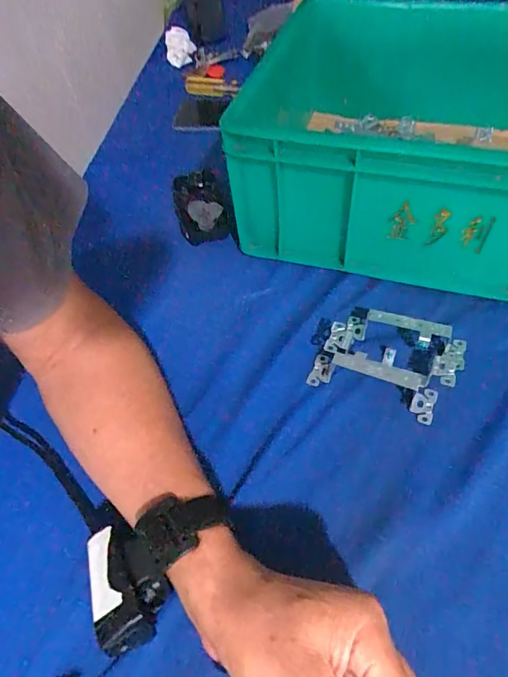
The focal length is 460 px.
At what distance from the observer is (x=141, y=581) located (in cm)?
28.0

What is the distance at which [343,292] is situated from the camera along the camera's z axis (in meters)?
0.459

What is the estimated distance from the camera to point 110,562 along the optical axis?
0.290 meters

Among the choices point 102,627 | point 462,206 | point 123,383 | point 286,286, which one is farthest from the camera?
point 286,286

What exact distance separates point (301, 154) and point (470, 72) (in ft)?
1.299

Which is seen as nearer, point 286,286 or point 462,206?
point 462,206

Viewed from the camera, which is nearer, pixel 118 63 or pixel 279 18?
pixel 279 18

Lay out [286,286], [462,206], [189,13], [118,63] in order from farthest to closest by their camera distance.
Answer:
[118,63]
[189,13]
[286,286]
[462,206]

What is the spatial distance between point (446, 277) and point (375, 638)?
12.70 inches

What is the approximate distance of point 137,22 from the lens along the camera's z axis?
1063mm

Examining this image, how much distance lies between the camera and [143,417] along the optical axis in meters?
0.325

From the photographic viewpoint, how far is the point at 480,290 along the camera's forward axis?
43.8 centimetres

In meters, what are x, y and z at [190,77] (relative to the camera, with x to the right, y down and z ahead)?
(-0.101, -0.414, 0.727)

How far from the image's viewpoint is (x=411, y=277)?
454 mm

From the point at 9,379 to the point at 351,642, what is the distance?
0.306 meters

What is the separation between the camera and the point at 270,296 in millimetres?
472

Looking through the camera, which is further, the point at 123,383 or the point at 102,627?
the point at 123,383

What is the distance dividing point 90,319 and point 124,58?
983 millimetres

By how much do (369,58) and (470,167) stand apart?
1.269 ft

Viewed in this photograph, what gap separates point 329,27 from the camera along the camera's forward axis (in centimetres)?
62.0

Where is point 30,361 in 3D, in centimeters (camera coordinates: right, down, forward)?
(-17.1, 1.8, 35.2)

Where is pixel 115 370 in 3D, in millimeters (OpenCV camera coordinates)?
(-104, 24, 345)

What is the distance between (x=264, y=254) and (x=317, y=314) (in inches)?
3.92
